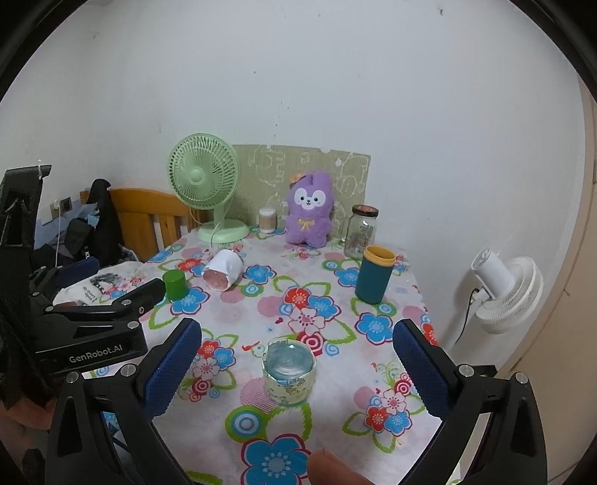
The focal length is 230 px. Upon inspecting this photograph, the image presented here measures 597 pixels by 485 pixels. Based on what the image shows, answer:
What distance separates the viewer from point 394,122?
0.60 metres

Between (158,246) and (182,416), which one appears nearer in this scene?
(182,416)

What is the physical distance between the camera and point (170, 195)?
2.625ft

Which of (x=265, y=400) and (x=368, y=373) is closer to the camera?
(x=265, y=400)

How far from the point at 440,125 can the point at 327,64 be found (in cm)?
40.7

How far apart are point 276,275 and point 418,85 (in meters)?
0.72

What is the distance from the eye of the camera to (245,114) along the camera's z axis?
2.226 feet

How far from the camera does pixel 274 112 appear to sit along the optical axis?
662 mm

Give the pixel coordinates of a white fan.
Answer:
(504, 295)

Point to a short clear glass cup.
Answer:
(290, 369)

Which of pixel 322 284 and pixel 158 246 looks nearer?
pixel 322 284

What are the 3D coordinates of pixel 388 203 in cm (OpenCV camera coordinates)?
(29.4, -12.9, 70.8)

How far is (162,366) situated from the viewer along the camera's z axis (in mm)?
65

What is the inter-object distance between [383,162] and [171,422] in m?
0.80

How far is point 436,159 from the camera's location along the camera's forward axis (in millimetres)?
614

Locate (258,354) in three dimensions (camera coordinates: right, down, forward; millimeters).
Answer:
(-62, 174, 326)

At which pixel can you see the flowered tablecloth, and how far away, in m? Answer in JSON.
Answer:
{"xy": [283, 419], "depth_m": 0.228}

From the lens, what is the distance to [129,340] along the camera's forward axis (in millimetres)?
101

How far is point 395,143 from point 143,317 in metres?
0.80

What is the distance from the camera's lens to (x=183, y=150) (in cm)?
54.1
